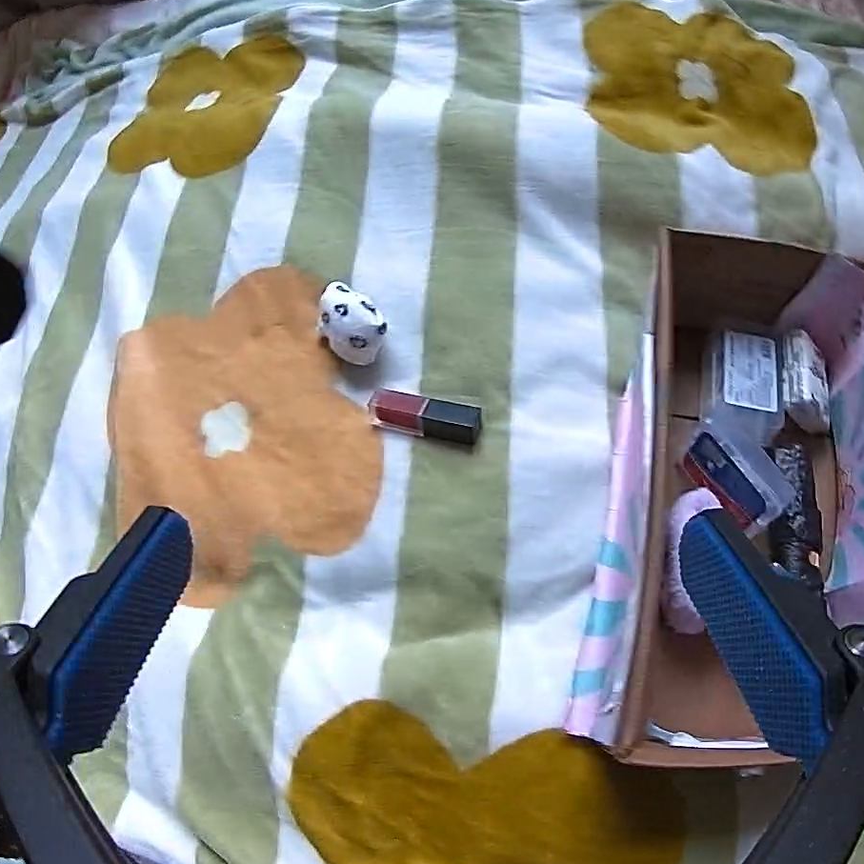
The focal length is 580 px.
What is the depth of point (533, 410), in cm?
42.0
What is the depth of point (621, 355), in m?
0.428
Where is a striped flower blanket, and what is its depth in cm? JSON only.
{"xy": [478, 156], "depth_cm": 49.8}
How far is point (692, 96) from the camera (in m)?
0.498
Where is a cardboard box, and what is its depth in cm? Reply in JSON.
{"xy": [716, 261], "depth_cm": 36.7}
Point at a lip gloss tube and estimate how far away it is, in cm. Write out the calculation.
Pixel: (426, 418)
Edges: (368, 403), (481, 430)
Size in pixels = √((481 - 368)² + (430 - 403)²) = 116 px
True size ≈ 8.7 cm
Distance from the camera = focal length · true size / size in pixels = 580 · 8.7 / 116 = 43.5 cm
